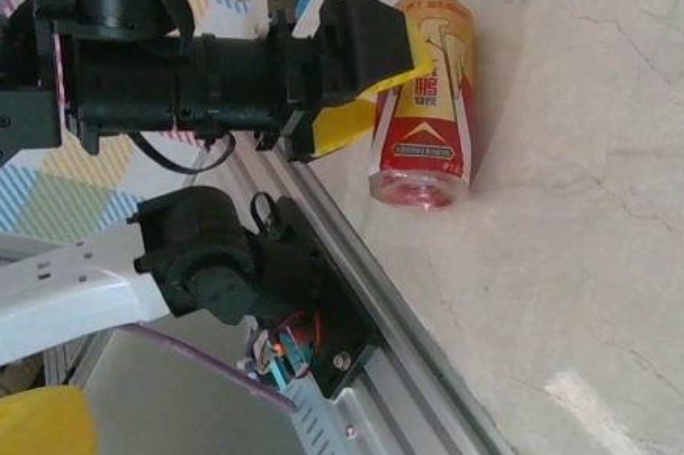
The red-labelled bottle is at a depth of 15.2 in.
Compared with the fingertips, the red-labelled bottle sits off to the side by 0.8 in right.
